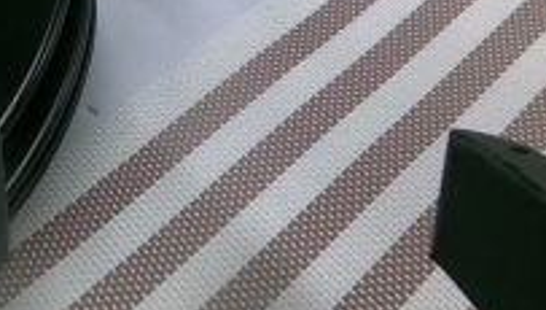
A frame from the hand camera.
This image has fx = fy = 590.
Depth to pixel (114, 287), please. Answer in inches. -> Depth: 5.9 in.
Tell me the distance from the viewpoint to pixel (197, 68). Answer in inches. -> 7.3 in or so.
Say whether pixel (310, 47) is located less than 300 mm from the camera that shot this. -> Yes.
